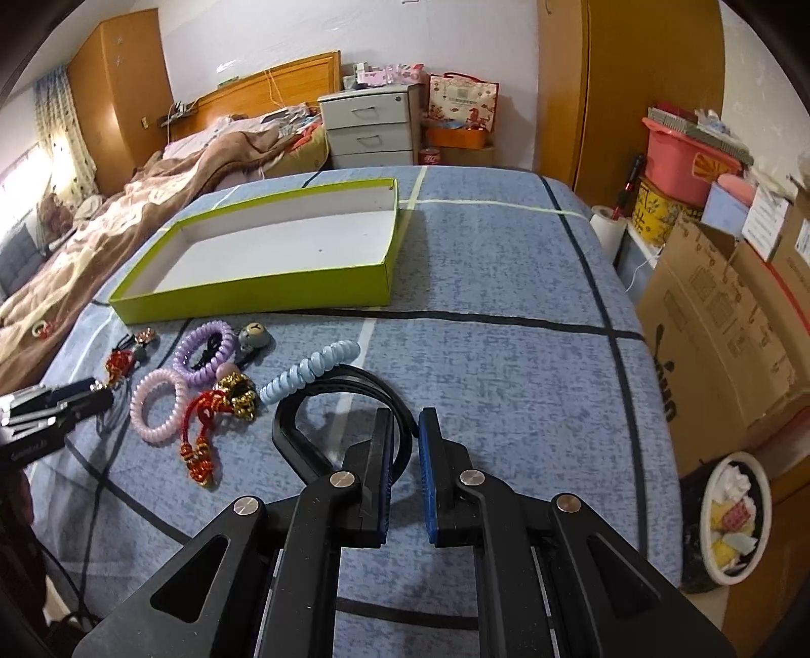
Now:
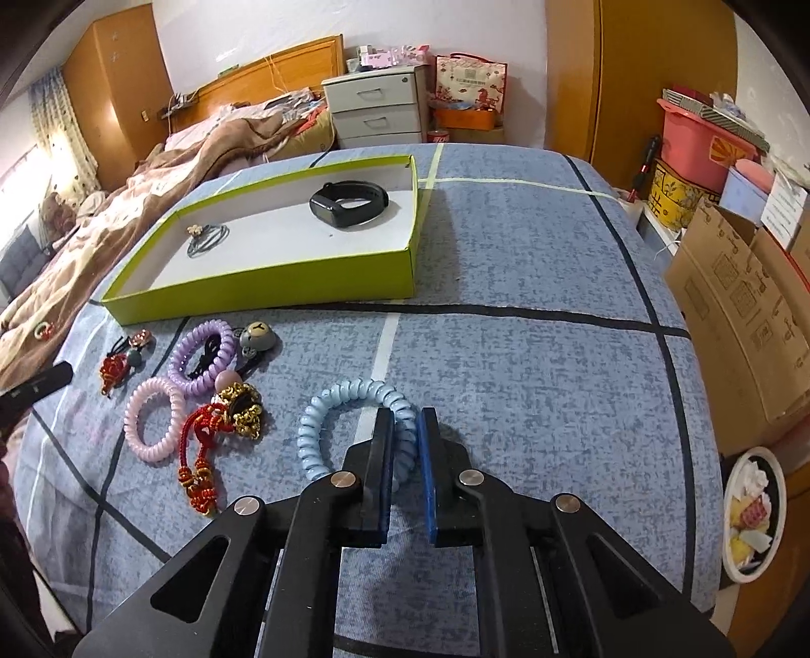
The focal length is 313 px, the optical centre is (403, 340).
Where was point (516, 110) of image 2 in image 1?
[506, 129]
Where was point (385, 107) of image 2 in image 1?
[378, 125]
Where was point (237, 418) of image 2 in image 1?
[234, 401]
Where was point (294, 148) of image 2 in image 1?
[289, 162]
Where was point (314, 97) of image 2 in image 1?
[310, 113]
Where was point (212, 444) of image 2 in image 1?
[212, 425]
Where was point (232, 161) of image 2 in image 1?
[229, 174]
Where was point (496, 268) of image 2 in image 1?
[462, 280]
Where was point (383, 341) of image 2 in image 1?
[361, 341]
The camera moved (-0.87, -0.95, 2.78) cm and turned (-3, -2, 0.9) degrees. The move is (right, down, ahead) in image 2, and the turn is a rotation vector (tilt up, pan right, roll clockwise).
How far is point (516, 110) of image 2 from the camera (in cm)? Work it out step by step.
In image 1: (506, 129)
Lens distortion: too large to triangulate
Depth by eye ≈ 125.3 cm
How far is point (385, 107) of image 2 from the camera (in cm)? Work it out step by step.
In image 1: (378, 125)
Lens distortion: too large to triangulate
Depth by eye ≈ 103.0 cm
